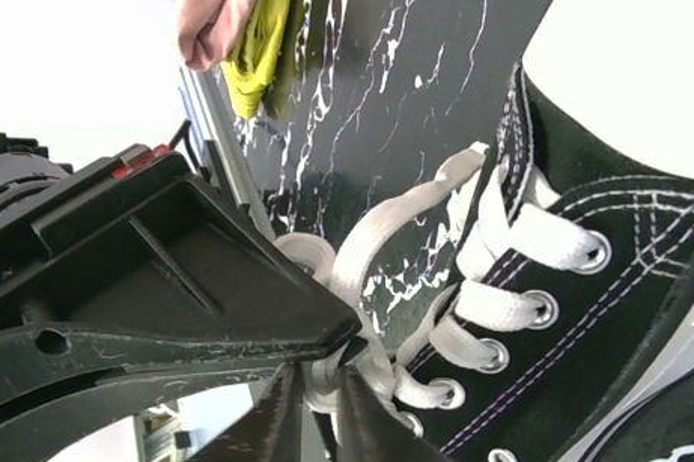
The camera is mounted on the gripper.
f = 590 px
What is the fingertip distance to the shoe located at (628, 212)? -> Looks like 7.9 centimetres.
